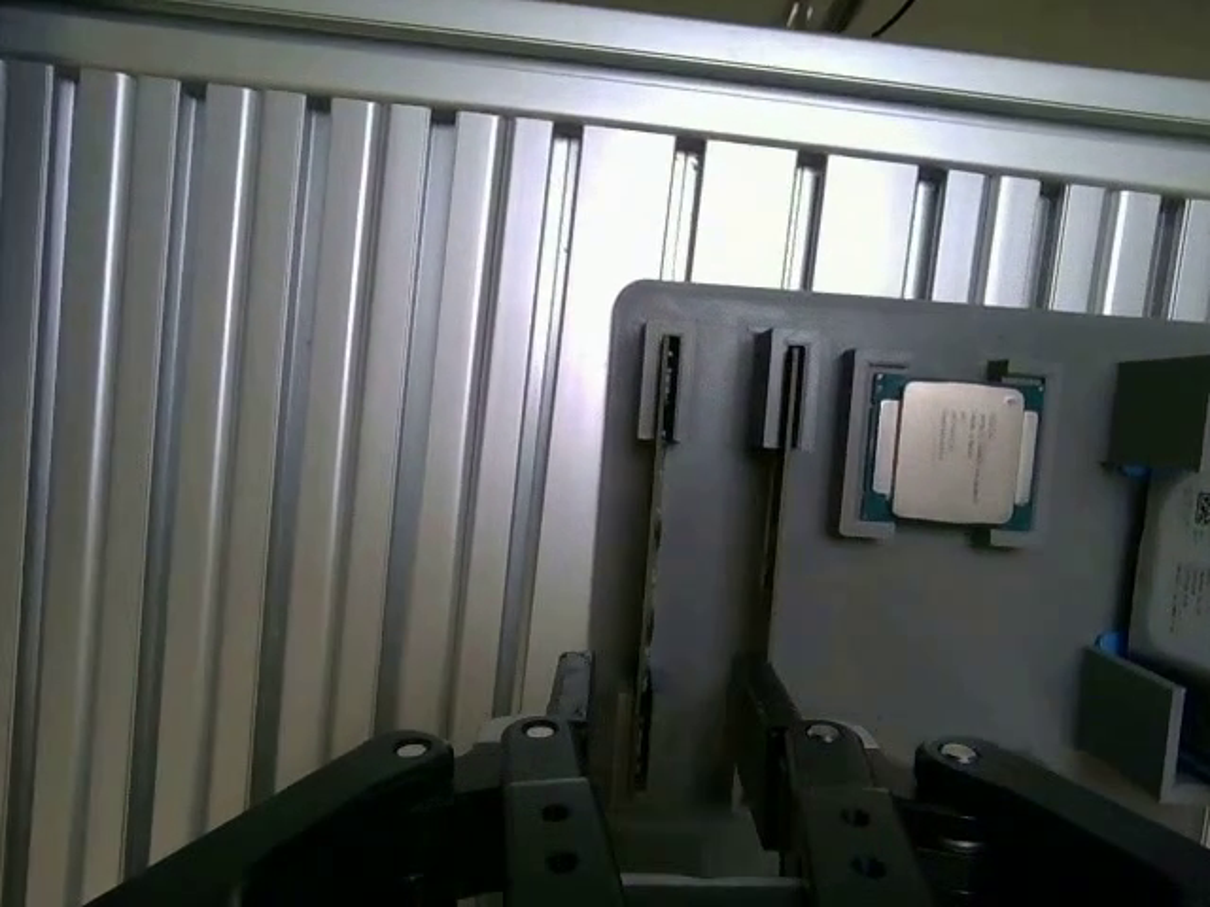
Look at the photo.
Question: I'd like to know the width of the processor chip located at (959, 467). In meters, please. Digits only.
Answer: 0.039

